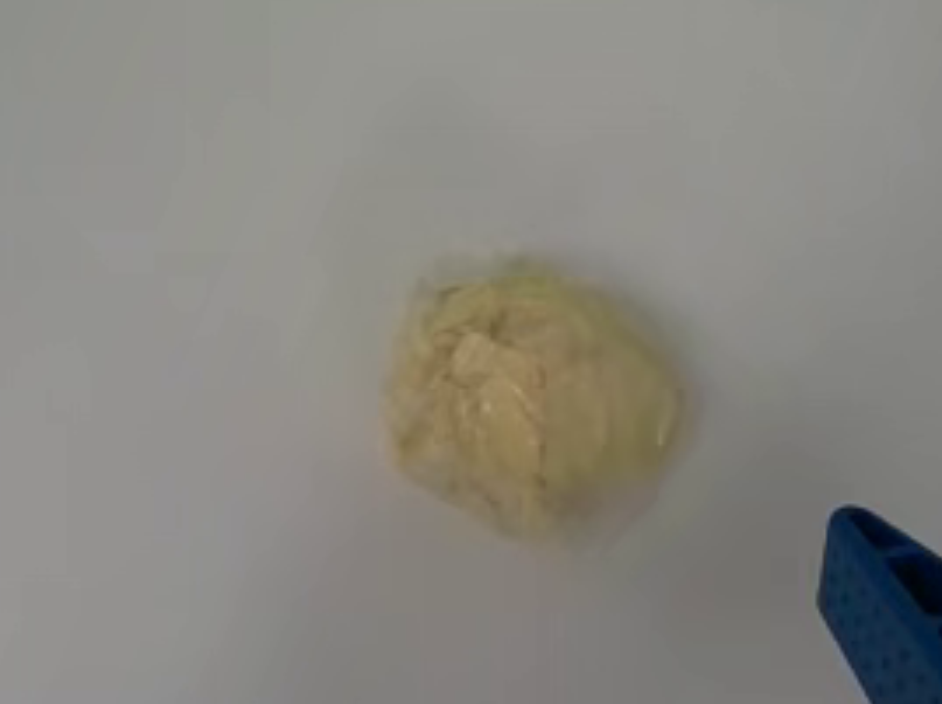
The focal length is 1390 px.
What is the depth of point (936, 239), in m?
0.38
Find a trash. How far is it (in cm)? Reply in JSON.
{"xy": [534, 404], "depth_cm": 29.7}
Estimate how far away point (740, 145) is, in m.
0.38
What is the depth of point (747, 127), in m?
0.38
